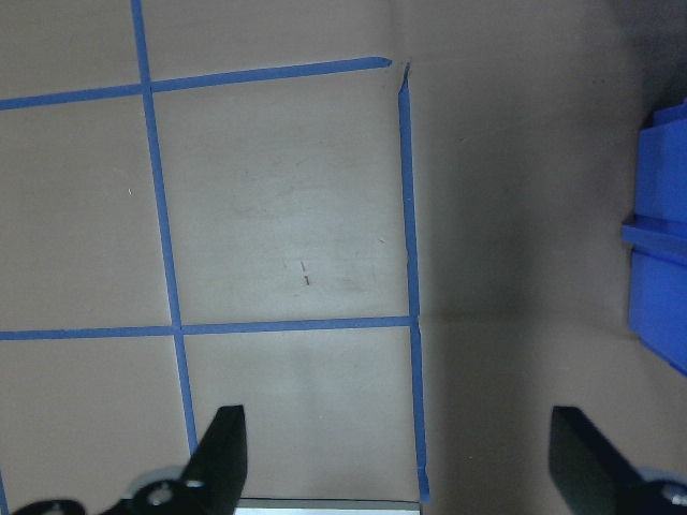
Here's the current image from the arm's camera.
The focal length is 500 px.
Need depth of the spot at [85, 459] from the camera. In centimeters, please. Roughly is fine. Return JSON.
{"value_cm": 55}
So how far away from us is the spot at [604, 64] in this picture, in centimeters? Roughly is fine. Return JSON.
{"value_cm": 42}
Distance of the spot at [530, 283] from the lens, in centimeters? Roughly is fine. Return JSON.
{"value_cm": 45}
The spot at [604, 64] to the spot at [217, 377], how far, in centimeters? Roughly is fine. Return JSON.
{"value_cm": 46}
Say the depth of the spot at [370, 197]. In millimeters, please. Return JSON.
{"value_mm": 460}
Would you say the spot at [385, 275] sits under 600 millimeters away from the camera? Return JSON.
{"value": true}
